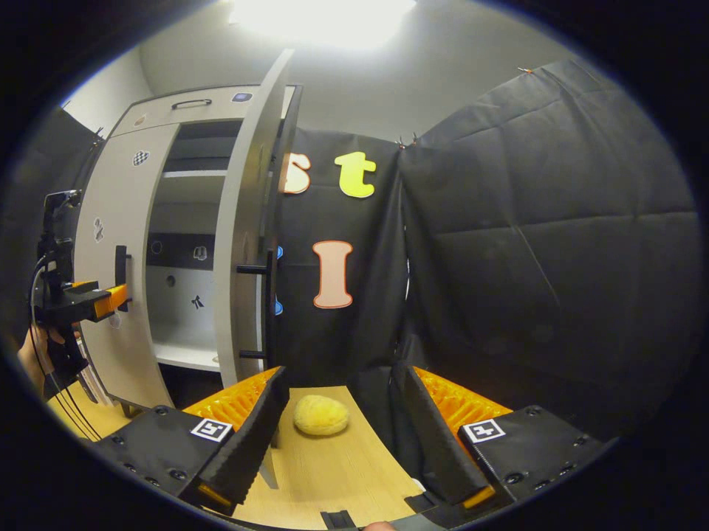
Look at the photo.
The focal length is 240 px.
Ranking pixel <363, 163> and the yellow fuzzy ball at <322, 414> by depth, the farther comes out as pixel <363, 163>.
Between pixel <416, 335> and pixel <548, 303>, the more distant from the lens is pixel <416, 335>.
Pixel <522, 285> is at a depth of 0.46 m.
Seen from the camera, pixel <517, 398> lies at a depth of 0.41 m.
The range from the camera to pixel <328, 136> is 0.98 m.
